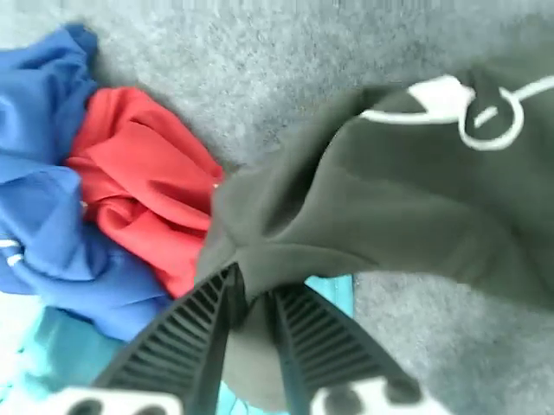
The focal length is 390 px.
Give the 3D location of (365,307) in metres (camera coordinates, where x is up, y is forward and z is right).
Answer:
(-0.064, 0.253, 0.058)

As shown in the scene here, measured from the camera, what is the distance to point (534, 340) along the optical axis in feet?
0.787

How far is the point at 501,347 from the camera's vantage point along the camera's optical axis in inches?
9.59

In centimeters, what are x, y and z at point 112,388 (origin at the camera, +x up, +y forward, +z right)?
(-3.6, 7.8, -3.2)

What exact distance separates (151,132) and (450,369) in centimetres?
23.6

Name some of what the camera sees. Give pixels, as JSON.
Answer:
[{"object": "dark shirt", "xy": [389, 207]}]

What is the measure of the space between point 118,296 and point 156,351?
124mm

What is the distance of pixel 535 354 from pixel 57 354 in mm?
290

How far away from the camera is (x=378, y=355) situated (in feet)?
0.285

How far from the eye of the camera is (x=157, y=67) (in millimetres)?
257

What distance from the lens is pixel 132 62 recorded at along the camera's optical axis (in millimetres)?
260

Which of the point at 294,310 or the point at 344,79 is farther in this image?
the point at 344,79

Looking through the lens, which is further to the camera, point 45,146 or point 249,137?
point 249,137

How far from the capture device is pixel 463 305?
0.244 m

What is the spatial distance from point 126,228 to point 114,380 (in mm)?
128

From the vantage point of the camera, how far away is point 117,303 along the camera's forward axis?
202 millimetres

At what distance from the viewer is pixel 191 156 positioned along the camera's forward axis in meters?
0.241

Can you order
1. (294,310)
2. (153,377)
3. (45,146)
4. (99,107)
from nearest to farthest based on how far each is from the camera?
1. (153,377)
2. (294,310)
3. (45,146)
4. (99,107)
